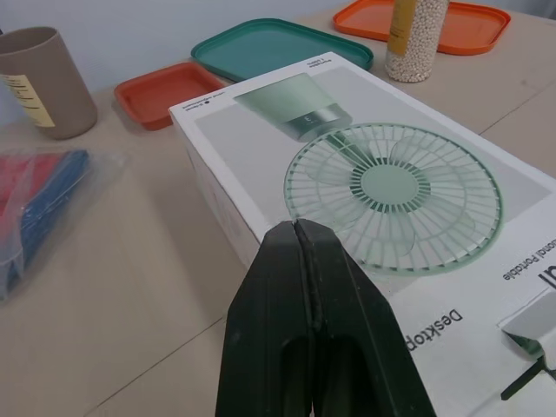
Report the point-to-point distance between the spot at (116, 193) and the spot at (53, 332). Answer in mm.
My estimate is 140 mm.
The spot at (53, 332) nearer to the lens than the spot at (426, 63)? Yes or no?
Yes
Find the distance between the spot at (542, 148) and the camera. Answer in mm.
The spot at (542, 148) sits about 341 mm away.
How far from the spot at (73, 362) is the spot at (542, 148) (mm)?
About 456 mm, straight-line.
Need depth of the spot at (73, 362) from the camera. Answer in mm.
The camera is 234 mm from the spot at (73, 362).
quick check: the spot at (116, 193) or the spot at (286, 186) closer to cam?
That would be the spot at (286, 186).
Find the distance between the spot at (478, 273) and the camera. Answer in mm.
Estimated at 149 mm.
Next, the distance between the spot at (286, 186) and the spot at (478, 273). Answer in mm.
They're about 103 mm apart.
